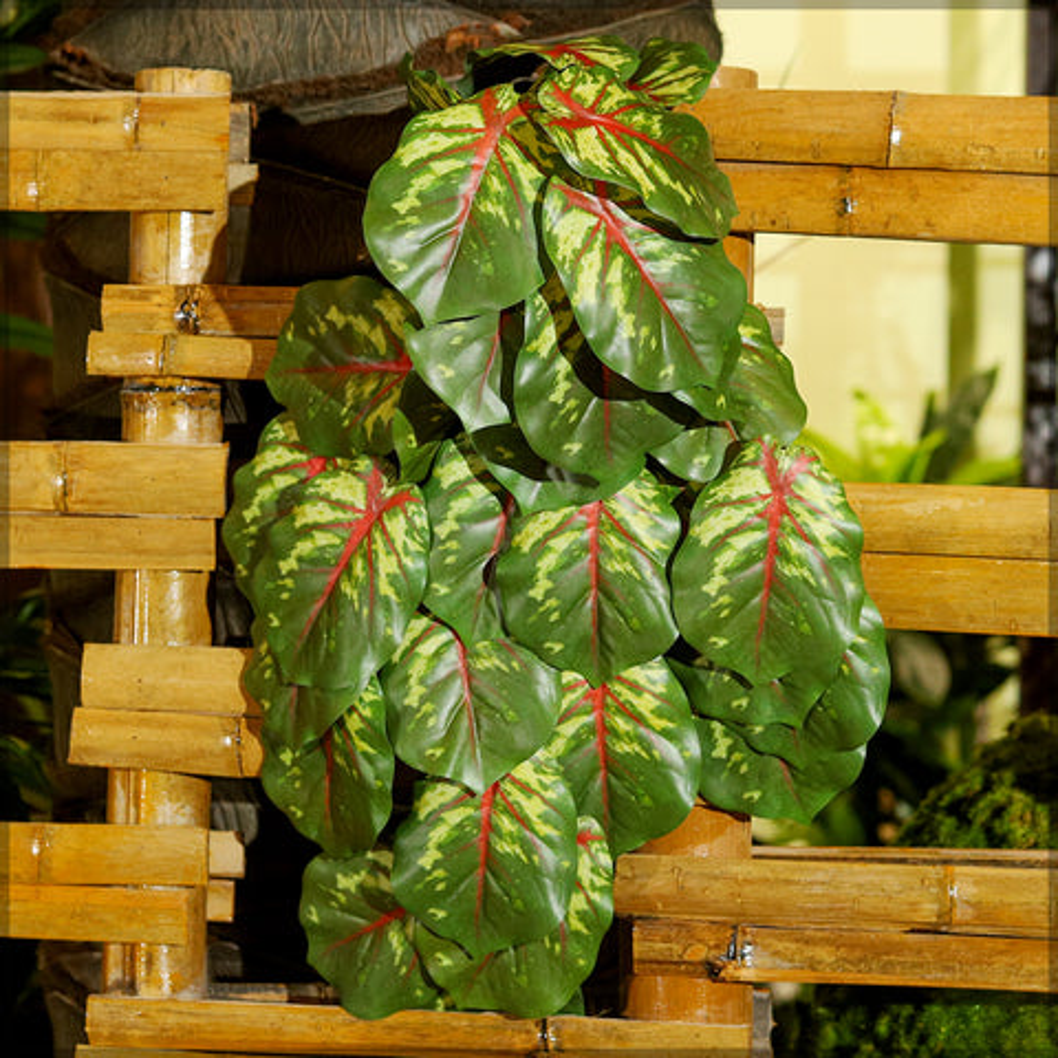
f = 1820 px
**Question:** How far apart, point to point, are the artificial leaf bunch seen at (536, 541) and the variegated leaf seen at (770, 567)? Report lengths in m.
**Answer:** 0.16 m.

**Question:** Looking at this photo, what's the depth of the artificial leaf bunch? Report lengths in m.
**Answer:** 1.20 m.

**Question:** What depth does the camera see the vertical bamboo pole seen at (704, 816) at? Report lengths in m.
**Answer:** 1.31 m.

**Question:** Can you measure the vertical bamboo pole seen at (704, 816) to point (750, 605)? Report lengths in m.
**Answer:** 0.19 m.

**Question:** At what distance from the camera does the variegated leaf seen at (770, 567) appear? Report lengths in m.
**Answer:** 1.21 m.

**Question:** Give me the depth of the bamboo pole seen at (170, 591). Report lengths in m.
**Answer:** 1.33 m.

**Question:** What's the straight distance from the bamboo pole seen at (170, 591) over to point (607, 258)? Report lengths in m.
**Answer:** 0.42 m.

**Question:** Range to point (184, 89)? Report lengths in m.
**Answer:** 1.33 m.

